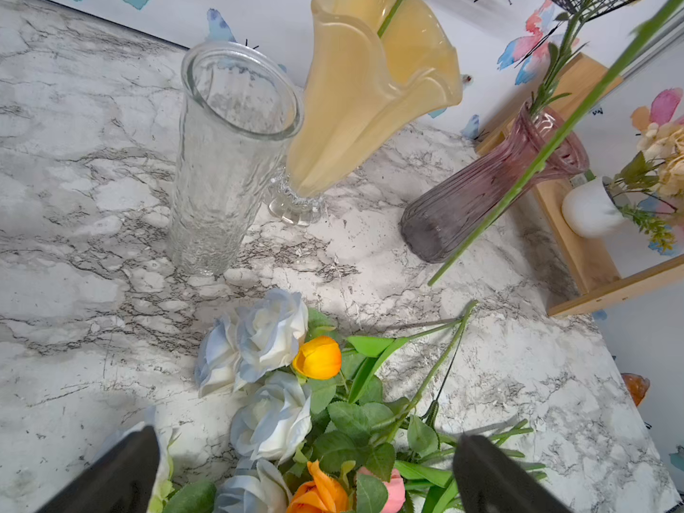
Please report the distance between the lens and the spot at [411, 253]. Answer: About 0.509 m from the camera.
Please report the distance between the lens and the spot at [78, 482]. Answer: About 0.064 m from the camera.
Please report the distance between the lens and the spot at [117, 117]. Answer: About 0.358 m from the camera.
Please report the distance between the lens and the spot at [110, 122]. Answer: About 0.350 m from the camera.
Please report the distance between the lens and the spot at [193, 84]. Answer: About 0.180 m from the camera.
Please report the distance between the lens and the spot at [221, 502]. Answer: About 0.207 m from the camera.
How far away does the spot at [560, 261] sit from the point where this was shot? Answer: Depth: 0.731 m.
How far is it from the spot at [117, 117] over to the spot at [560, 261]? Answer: Approximately 0.825 m.
